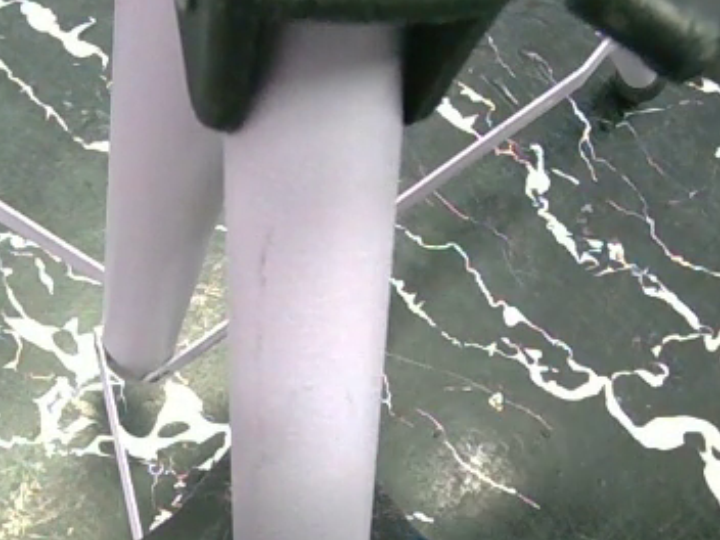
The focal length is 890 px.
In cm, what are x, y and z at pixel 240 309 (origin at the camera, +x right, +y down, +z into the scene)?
(-0.9, 0.3, 6.7)

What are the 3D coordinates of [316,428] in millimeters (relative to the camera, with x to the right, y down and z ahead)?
(-4, 13, 70)

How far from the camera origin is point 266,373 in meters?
0.068

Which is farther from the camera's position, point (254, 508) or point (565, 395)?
point (565, 395)

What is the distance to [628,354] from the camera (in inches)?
12.92

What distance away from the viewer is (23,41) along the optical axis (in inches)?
11.88

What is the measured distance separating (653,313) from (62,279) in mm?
213

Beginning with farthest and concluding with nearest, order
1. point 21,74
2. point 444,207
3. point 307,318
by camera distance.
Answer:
1. point 444,207
2. point 21,74
3. point 307,318

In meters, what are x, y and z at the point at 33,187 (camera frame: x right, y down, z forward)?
(-0.106, -0.027, 0.285)

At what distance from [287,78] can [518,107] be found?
30.6 centimetres

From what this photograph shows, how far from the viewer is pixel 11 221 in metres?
0.274

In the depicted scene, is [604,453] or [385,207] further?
[604,453]

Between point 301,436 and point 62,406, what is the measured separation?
0.213 metres

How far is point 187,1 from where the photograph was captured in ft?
0.178

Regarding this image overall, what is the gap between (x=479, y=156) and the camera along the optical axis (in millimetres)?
338

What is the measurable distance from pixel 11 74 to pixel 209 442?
140mm

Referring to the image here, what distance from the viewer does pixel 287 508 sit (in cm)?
7.3

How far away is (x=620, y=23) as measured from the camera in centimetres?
6.4

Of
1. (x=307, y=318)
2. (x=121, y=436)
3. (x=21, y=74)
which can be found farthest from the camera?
(x=21, y=74)

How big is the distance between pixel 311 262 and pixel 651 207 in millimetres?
314

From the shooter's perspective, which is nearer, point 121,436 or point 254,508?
point 254,508

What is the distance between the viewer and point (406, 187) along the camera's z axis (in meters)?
0.325

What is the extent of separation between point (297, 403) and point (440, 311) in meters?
0.245
